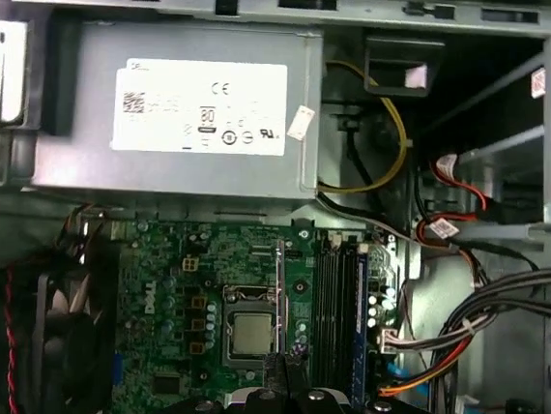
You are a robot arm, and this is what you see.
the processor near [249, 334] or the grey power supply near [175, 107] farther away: processor
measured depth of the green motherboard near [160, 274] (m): 0.307
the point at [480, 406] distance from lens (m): 0.329
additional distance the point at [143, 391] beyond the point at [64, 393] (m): 0.103
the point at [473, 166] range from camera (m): 0.275
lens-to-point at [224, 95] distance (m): 0.177
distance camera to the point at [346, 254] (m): 0.305
